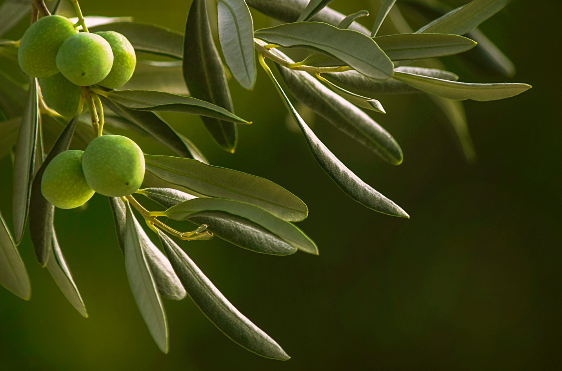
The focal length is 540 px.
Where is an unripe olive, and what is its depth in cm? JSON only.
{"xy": [113, 165], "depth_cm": 15.0}
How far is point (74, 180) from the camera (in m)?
0.159
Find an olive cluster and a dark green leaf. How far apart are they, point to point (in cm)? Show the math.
Olive cluster: pixel (73, 60), depth ≈ 15.6 cm
Dark green leaf: pixel (228, 185), depth ≈ 17.3 cm
Offset in the image plane ≈ 5.6 cm
Depth offset = 17.3 - 15.6 = 1.7 cm
Straight-line distance = √(offset in the image plane² + depth offset²) = √(5.6² + 1.7²) = 5.9 cm
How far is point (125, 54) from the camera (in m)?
0.172
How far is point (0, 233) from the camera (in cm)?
19.4
